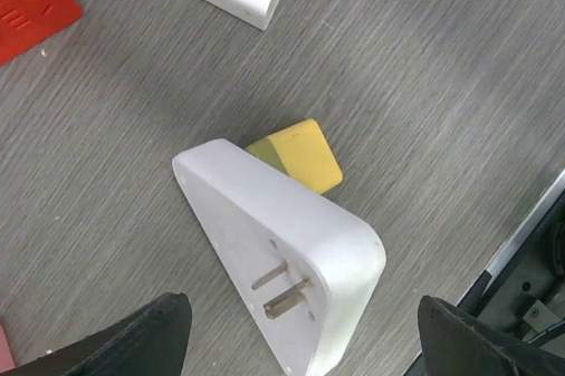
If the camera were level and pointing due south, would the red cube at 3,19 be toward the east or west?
East.
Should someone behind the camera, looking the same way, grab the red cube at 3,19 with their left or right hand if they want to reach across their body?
Right.
